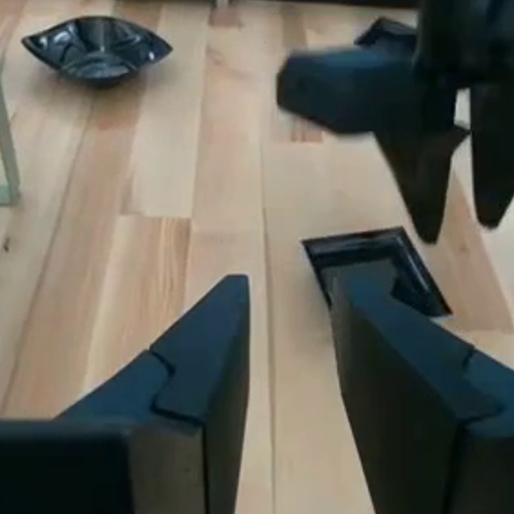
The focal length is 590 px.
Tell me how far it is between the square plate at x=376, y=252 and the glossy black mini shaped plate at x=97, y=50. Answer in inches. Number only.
10

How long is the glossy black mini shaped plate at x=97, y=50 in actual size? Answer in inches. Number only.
4

